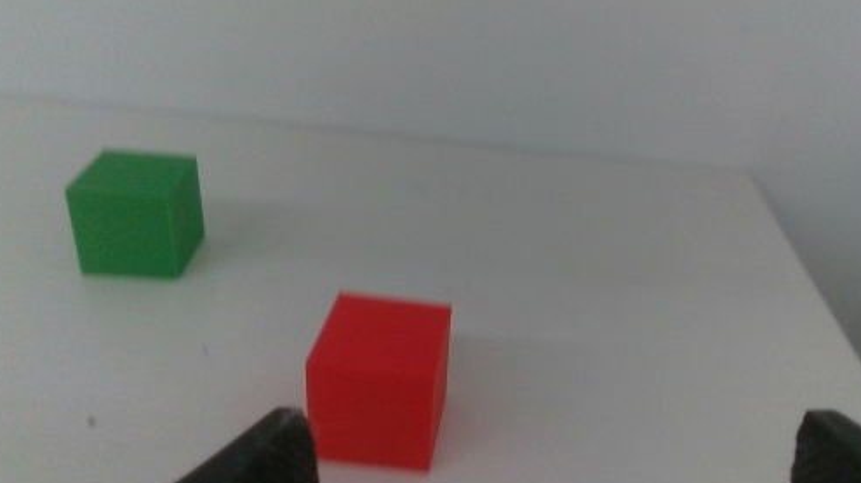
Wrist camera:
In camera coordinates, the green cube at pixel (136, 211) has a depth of 41 centimetres.
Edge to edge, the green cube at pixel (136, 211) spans 7 centimetres.
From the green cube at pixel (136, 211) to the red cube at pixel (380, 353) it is 19 centimetres.
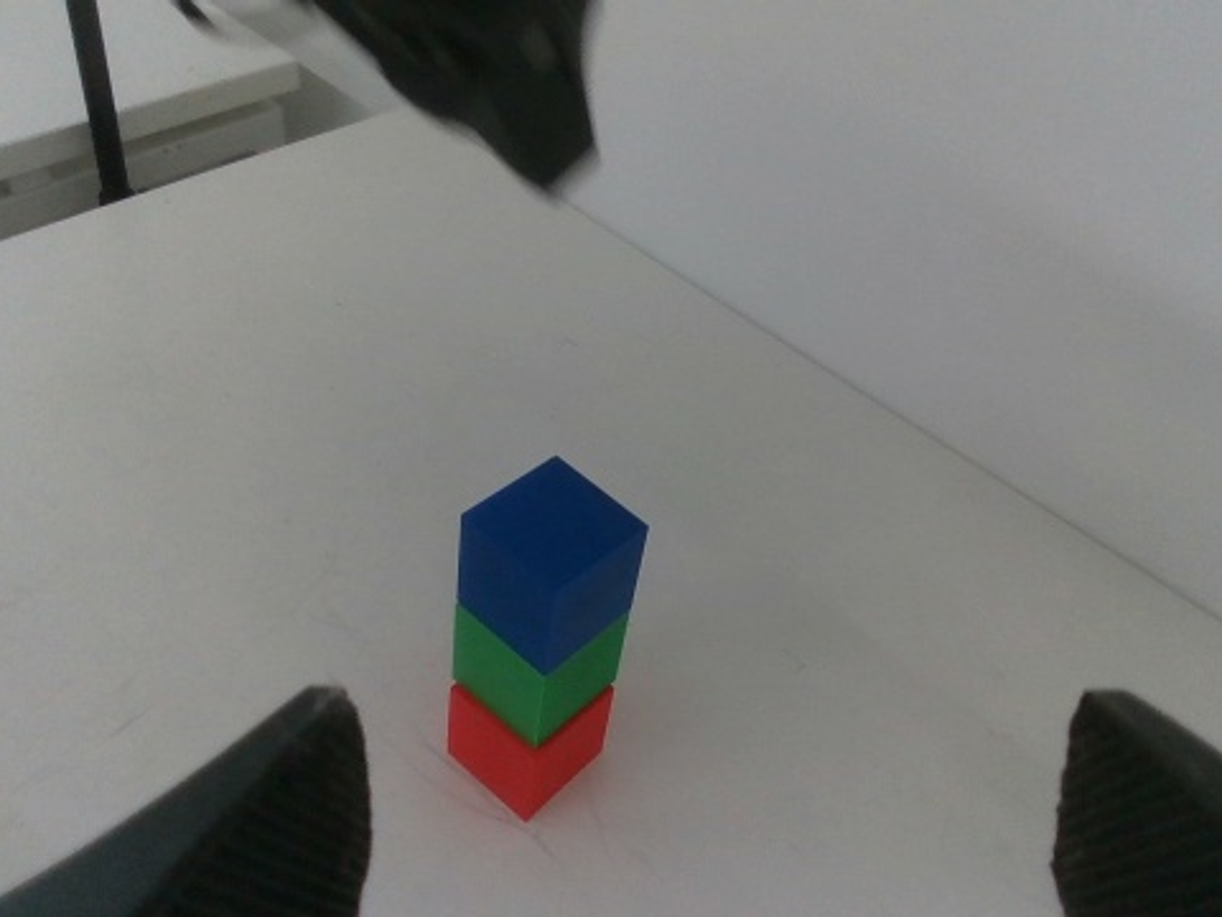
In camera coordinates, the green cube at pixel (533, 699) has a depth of 44 centimetres.
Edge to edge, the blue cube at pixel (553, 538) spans 7 centimetres.
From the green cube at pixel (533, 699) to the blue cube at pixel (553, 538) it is 7 centimetres.
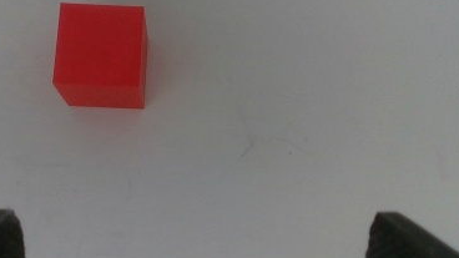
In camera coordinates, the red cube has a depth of 32 centimetres.
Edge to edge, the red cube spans 5 centimetres.
